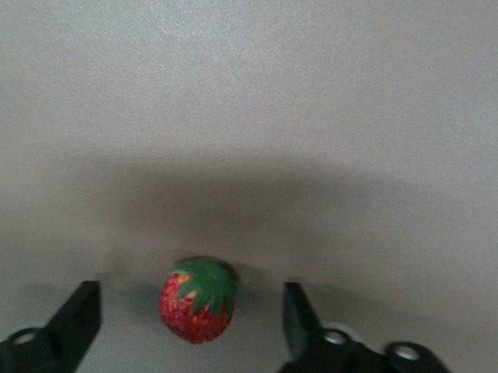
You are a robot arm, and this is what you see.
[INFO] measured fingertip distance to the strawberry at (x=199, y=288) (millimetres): 31
